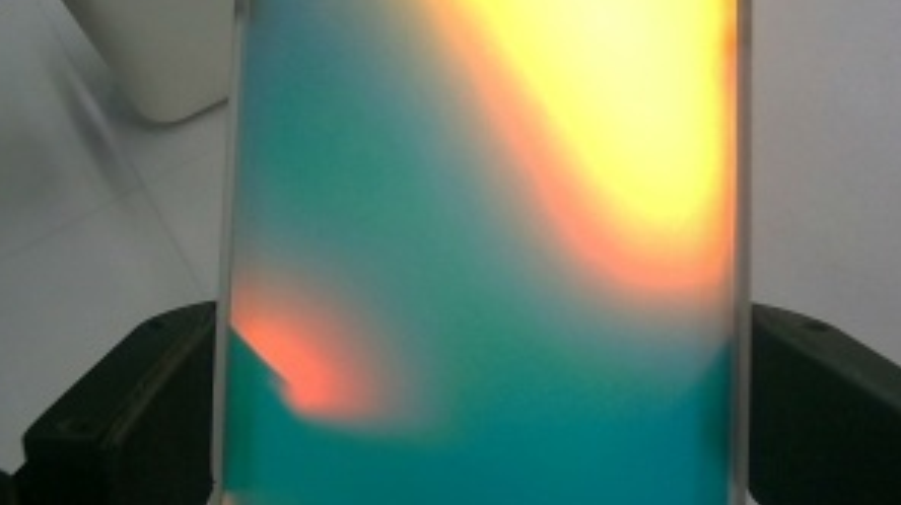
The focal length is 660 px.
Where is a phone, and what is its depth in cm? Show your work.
Position in the image: (479, 473)
Opposite edges: (220, 310), (744, 310)
Size in the image = 744 - 220 = 524 px
Real size ≈ 6.5 cm
Depth = focal length * real size / size in the image = 660 * 6.5 / 524 = 8.2 cm
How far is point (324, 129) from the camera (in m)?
0.082
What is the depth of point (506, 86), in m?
0.083
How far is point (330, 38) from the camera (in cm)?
8.2
